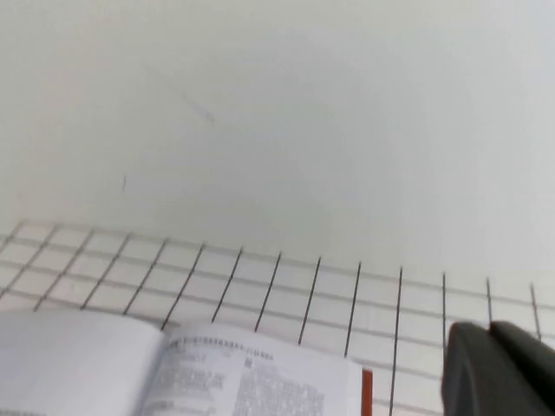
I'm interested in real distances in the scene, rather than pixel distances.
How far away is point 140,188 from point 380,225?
0.280m

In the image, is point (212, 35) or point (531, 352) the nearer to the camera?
point (531, 352)

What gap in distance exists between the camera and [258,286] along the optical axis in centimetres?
60.6

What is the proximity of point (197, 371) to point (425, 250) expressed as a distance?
0.939 ft

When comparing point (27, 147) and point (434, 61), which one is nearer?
point (434, 61)

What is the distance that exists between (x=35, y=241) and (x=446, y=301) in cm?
49.8

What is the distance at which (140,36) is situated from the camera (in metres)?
0.477

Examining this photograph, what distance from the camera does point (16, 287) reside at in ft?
1.980

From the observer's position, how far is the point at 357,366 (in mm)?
512

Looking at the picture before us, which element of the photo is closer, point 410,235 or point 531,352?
point 531,352

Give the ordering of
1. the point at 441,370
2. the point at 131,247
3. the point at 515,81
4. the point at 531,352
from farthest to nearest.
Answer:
1. the point at 131,247
2. the point at 441,370
3. the point at 515,81
4. the point at 531,352

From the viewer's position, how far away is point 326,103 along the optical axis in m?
0.489

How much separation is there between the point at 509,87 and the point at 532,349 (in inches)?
15.72

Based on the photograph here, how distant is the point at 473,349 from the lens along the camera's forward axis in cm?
10.1

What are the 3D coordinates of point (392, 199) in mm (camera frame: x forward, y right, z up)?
(557, 123, 21)

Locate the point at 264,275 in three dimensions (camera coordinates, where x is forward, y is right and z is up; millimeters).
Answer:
(620, -13, -66)

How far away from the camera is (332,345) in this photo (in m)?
0.545

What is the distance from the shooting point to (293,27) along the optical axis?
44.5 centimetres

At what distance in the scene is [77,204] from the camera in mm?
657

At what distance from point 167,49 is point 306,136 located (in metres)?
0.152

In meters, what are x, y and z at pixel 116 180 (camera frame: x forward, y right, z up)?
(0.613, -0.185, 0.045)

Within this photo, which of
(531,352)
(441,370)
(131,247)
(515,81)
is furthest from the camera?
(131,247)

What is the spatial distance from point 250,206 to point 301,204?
0.198 ft
